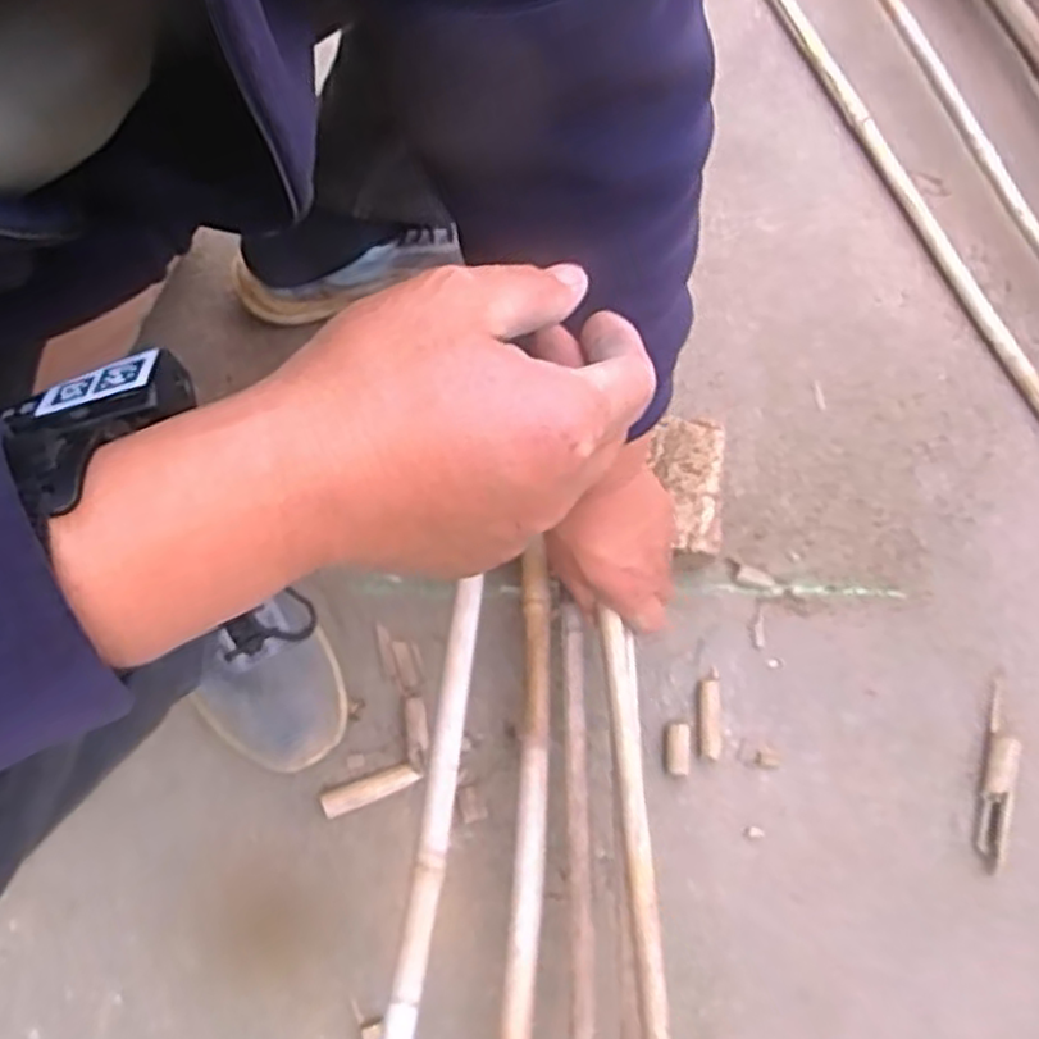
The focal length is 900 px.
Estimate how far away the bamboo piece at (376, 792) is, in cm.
68.5
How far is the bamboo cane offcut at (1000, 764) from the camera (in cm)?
67.7
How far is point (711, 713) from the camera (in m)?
0.70
